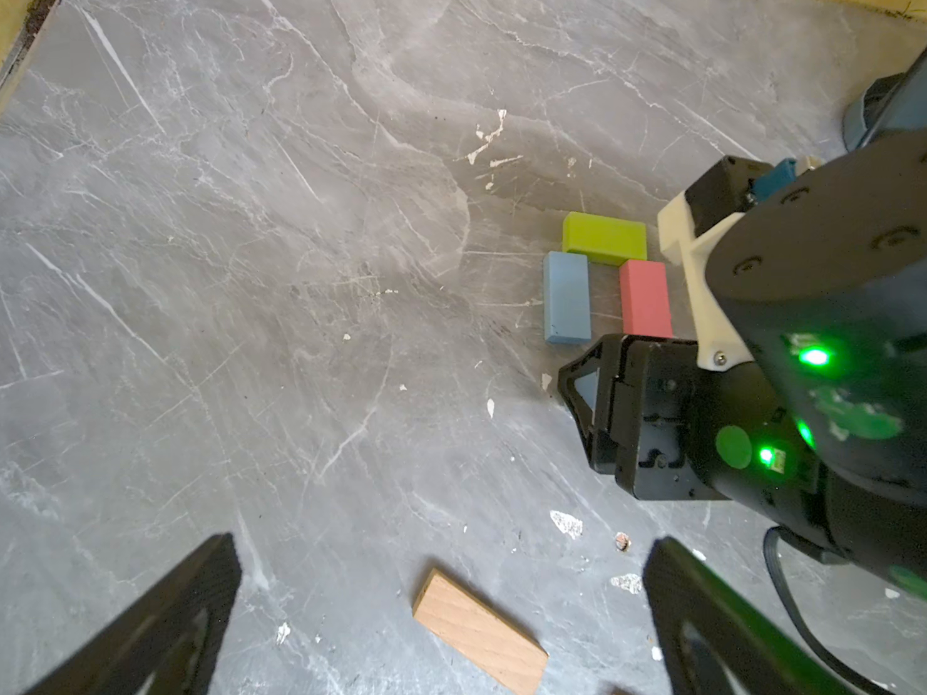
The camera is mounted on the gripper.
**Taking horizontal pixel position as a number rising toward the right, does the pink block at (641, 275) score higher than the plain tan wood block at (449, 611)?**
yes

**For an observer opposite the camera and looking at it, does the plain tan wood block at (449, 611) appear to the left of the pink block at (641, 275)?**
no

**Is the green block at (603, 238) closer to the left or right edge of the photo?**
right

